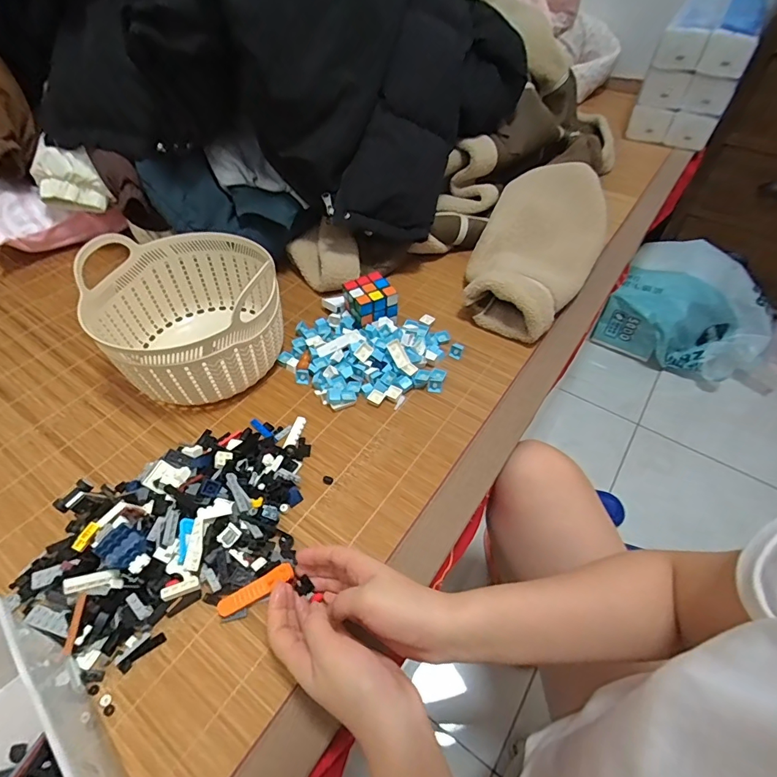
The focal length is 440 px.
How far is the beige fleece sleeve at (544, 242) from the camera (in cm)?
70.9
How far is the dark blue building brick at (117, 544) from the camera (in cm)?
39.2
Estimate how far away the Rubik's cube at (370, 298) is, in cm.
64.1
